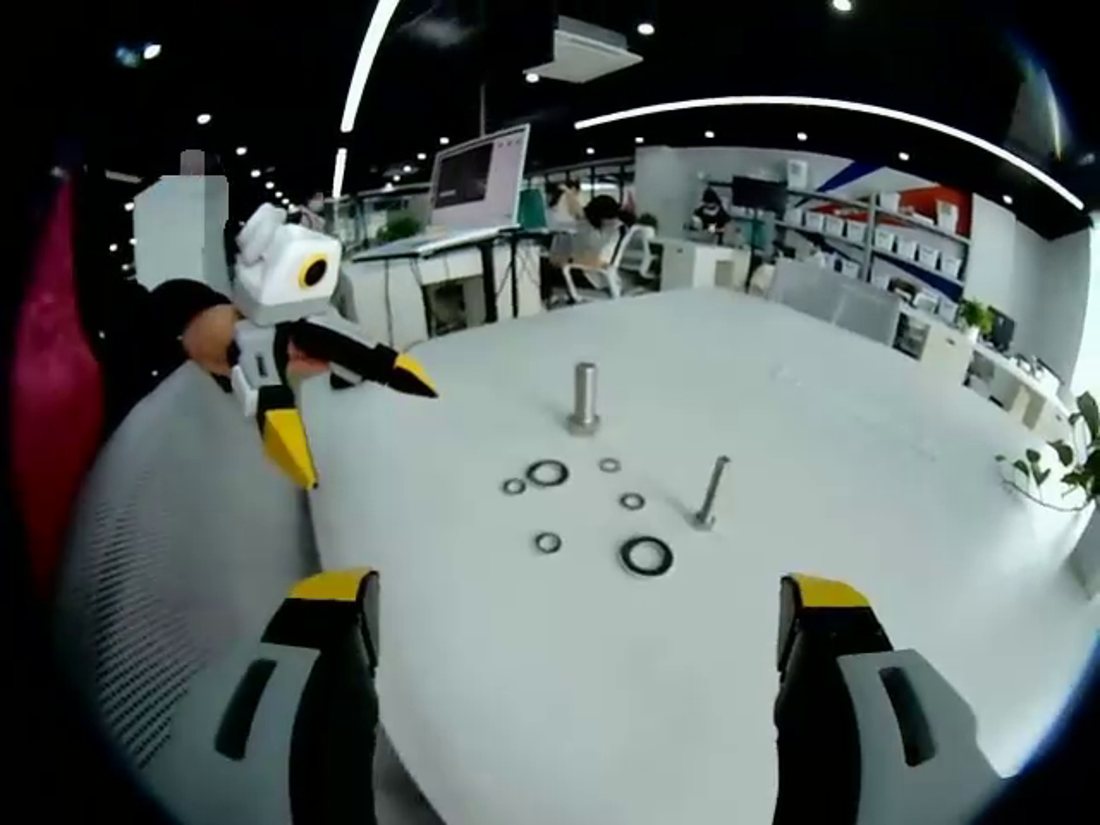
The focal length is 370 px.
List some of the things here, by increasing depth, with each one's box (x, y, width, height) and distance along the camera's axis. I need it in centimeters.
black rubber ring: [535, 533, 27, 20], 23.1 cm
silver metal bolt: [693, 455, 37, 74], 23.9 cm
silver metal bolt: [569, 363, 31, 74], 33.7 cm
white office chair: [562, 225, 91, 77], 239.1 cm
black monitor: [732, 177, 55, 38], 277.6 cm

